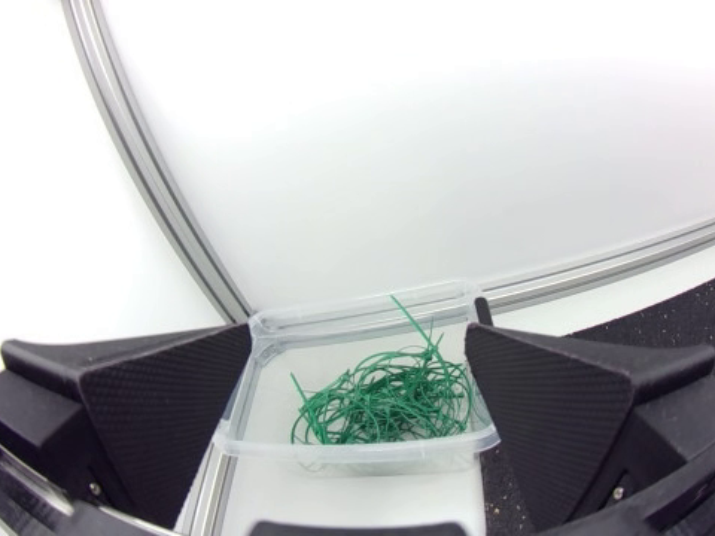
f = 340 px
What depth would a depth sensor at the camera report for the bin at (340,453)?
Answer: I'd estimate 24.8 cm.
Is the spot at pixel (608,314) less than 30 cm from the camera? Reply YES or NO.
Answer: NO
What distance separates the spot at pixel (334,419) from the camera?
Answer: The camera is 41.6 cm from the spot at pixel (334,419).
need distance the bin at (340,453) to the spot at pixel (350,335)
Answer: I'd say 32.7 cm.
